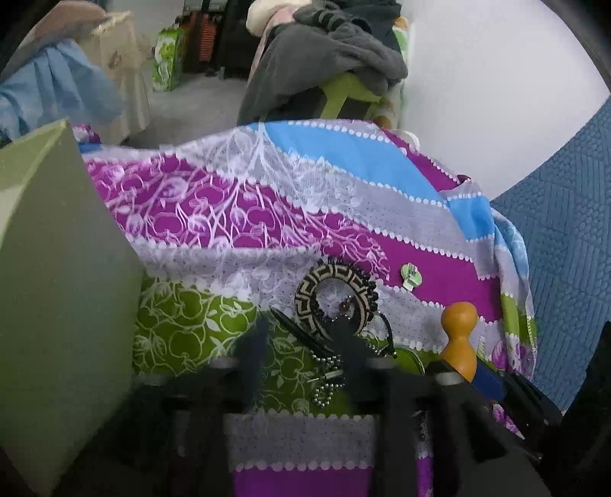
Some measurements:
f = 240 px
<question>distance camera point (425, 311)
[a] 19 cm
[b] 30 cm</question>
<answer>a</answer>
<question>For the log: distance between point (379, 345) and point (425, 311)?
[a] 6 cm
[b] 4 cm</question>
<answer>a</answer>
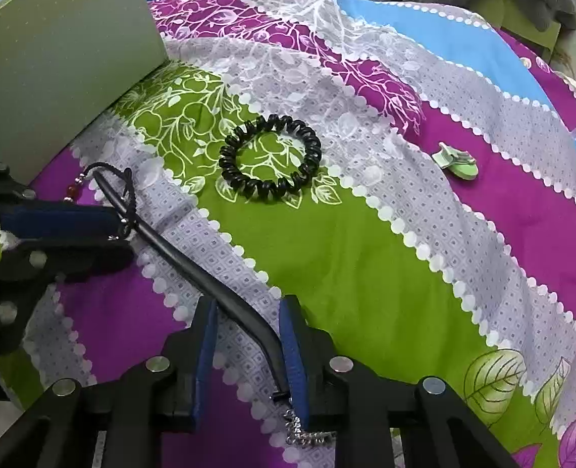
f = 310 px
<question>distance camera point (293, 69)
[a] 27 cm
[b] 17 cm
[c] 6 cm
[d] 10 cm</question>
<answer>b</answer>
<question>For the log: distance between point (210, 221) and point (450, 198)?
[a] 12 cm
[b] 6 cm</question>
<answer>a</answer>
